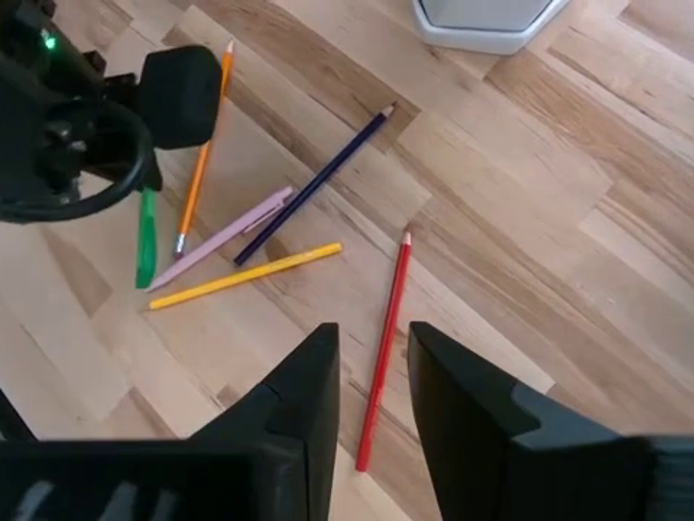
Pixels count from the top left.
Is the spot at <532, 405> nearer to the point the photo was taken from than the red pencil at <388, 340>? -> Yes
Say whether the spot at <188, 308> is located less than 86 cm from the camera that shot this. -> Yes
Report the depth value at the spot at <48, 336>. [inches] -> About 15.2 in from the camera.
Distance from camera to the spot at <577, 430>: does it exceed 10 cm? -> No
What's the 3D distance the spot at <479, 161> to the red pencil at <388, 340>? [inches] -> Roughly 5.7 in in a straight line.
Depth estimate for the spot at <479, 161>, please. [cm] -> The spot at <479, 161> sits about 33.9 cm away.
